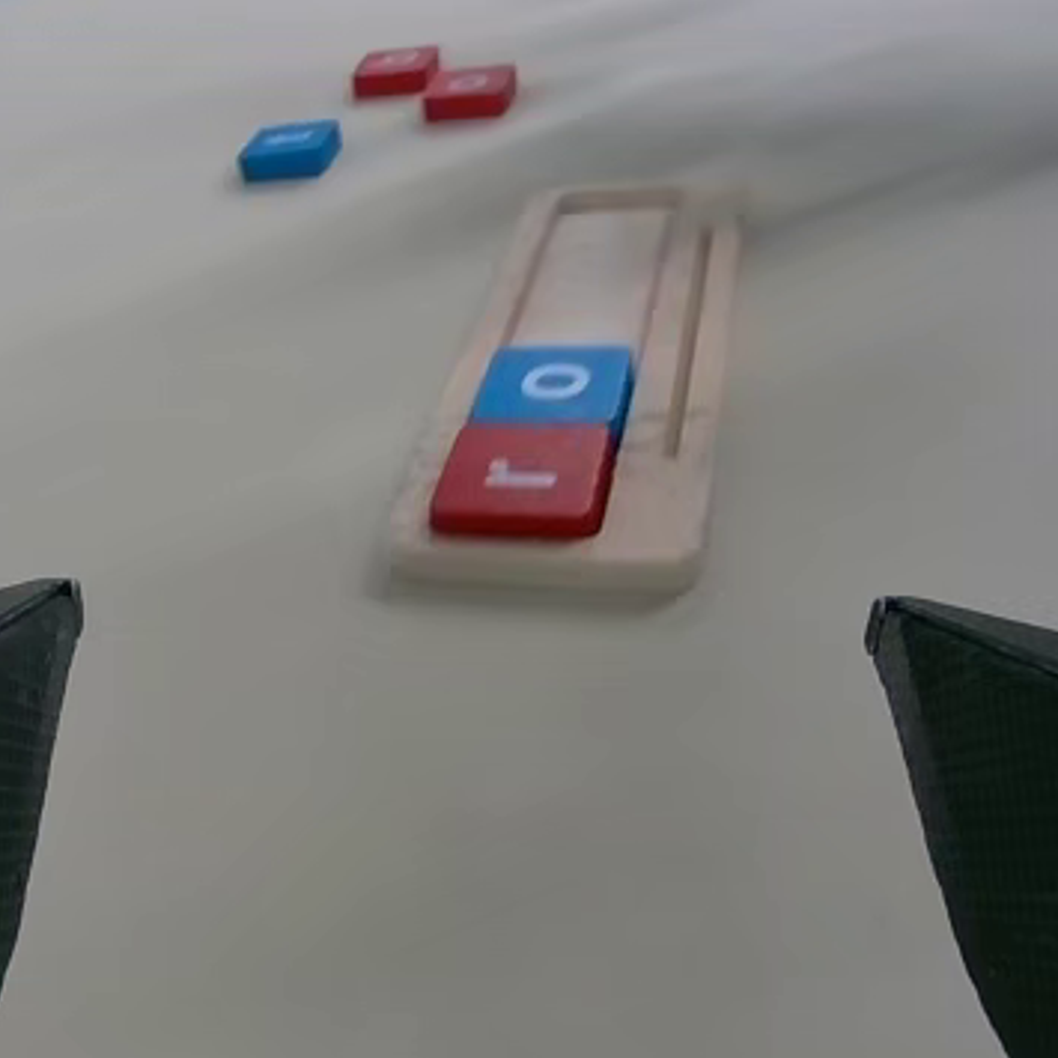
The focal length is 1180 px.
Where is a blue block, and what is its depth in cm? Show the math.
Location: (302, 147)
Endpoints: (238, 154), (339, 147)
Size in the image = √((339 − 238)² + (154 − 147)²) = 101 px
True size ≈ 3.8 cm
Depth = focal length × true size / size in the image = 1180 × 3.8 / 101 = 44.4 cm
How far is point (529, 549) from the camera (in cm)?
23.1
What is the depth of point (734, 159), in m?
0.37
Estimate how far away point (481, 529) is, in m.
0.24
